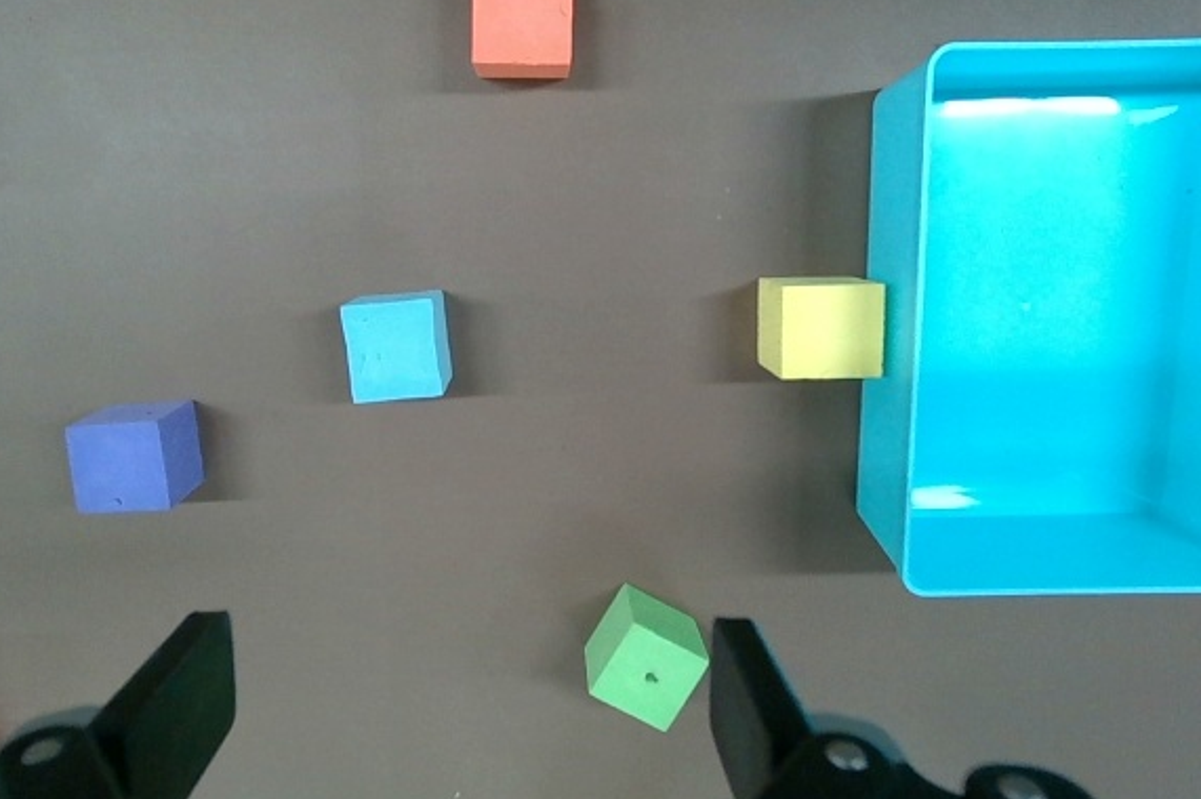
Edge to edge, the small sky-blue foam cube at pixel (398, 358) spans 6.2 cm.
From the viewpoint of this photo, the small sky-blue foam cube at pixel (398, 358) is 51.1 cm away.
